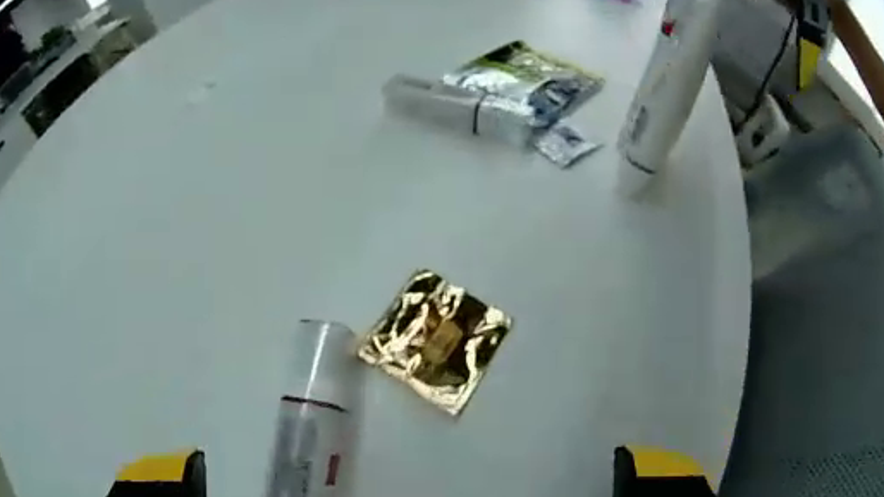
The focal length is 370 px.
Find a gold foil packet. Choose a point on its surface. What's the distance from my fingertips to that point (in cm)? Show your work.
Where the fingertips would meet: at (390, 439), depth ≈ 12.4 cm
Gold foil packet: at (437, 337), depth ≈ 19.5 cm
Forward = object depth - fingertip depth = 19.5 - 12.4 = 7.1 cm
Right of the fingertips ≈ 2.4 cm
Down from the fingertips ≈ -2.9 cm
Total distance = √(forward² + right² + down²) = √(7.1² + 2.4² + (-2.9)²) = 8.0 cm
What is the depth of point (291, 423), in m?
0.15
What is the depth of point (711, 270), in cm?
19.7
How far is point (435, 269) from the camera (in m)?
0.21
